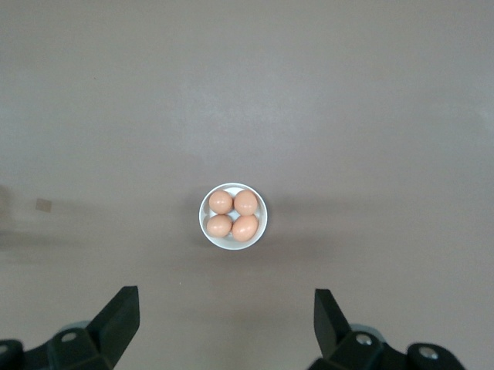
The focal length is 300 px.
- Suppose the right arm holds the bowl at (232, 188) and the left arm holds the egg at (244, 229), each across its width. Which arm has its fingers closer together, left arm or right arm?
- left arm
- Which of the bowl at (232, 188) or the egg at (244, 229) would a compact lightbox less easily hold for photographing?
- the bowl
